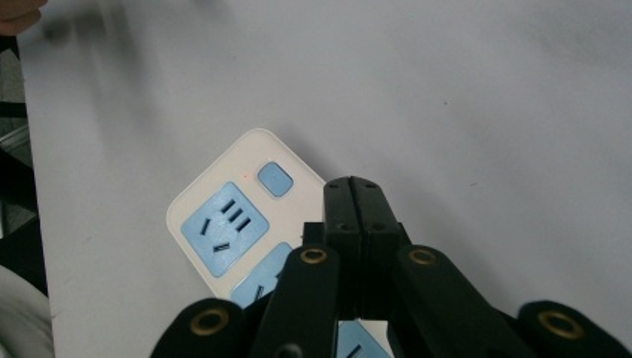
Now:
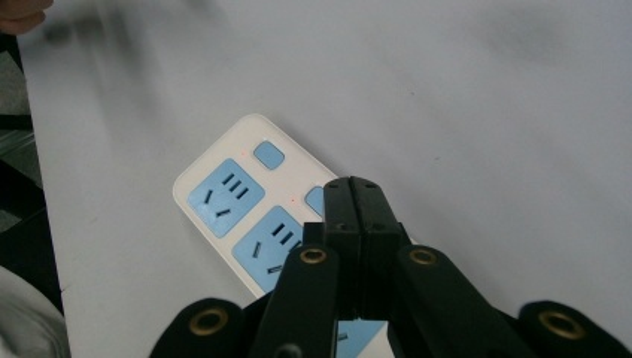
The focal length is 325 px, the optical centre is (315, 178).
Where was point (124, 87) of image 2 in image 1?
[123, 91]
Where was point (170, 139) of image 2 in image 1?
[170, 151]
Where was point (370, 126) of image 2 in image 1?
[392, 142]
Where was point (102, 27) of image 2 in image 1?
[103, 24]
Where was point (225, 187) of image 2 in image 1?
[225, 216]
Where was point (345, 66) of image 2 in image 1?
[364, 70]
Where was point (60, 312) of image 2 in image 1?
hidden
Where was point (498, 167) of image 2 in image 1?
[546, 198]
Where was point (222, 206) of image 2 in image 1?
[221, 239]
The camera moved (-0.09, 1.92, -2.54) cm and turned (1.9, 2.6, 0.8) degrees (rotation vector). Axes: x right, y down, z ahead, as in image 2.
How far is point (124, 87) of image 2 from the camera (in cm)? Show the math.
In image 1: (123, 91)
Lens distortion: small
Corrected for the turn = (123, 91) rotated by (-1.9, -2.6, -0.8) degrees = (103, 103)
Disparity in x = 103 - 124 = -21 px
Pixels from centre = 103 - 315 = -212 px
Depth = (focal length × move right - pixels from centre × move ahead) / disparity = (325 × (-0.09) - (-212) × (-2.54)) / (-21) = (-29.25 - 538.48) / (-21) = -567.73 / (-21) = 27.0 cm
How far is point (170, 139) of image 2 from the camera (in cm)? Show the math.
In image 1: (170, 151)
Lens distortion: small
Corrected for the turn = (170, 151) rotated by (-1.9, -2.6, -0.8) degrees = (152, 164)
Disparity in y = 164 - 139 = 25 px
Pixels from centre = 164 - 178 = -14 px
Depth = (focal length × move down - pixels from centre × move ahead) / disparity = (325 × 1.92 - (-14) × (-2.54)) / 25 = (624 - 35.56) / 25 = 588.44 / 25 = 23.5 cm
